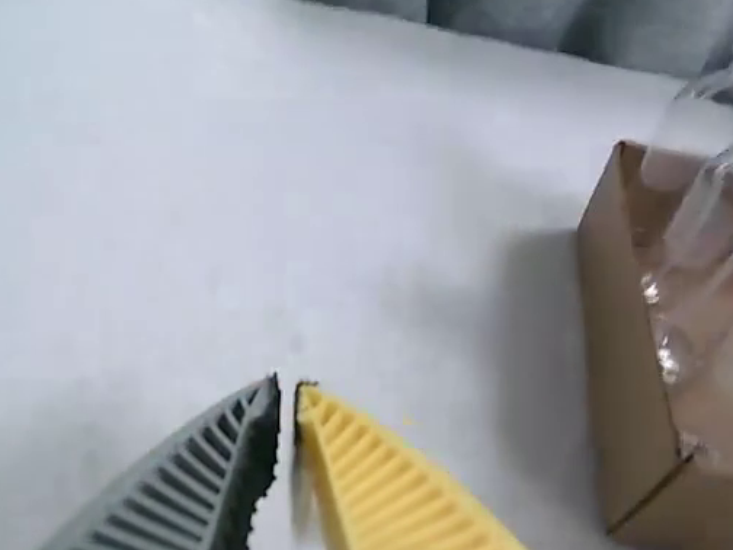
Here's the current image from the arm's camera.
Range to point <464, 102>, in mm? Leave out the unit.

377

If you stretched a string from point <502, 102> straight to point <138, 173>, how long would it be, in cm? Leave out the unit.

20.8

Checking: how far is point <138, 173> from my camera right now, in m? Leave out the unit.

0.302

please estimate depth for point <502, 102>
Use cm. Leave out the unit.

38.2

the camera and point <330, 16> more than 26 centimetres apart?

yes

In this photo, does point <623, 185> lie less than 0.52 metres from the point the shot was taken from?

yes

